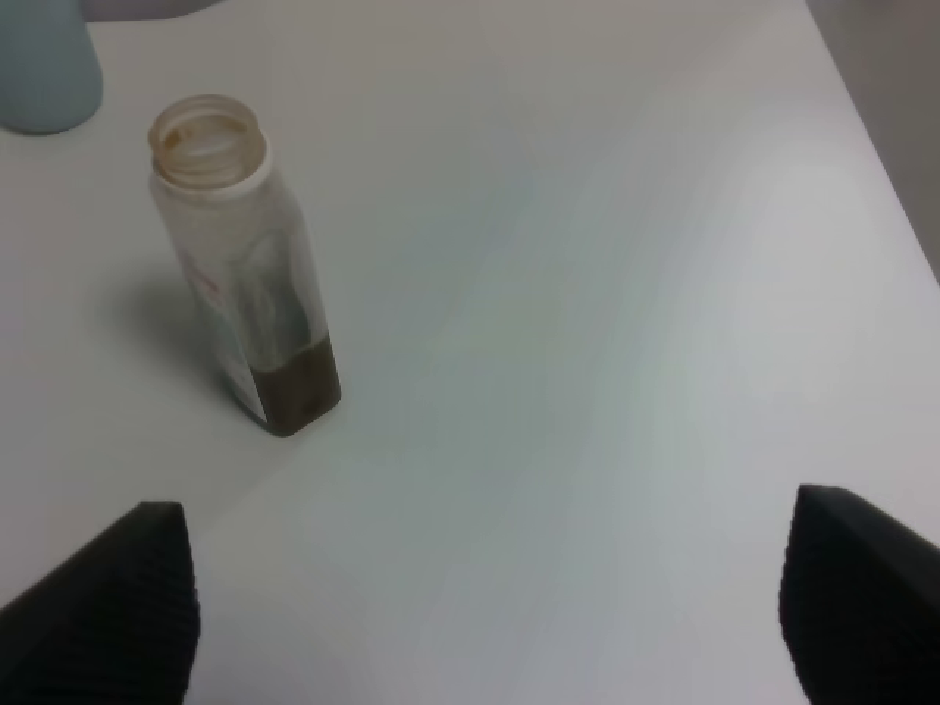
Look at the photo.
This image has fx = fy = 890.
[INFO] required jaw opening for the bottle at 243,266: 5.1 centimeters.
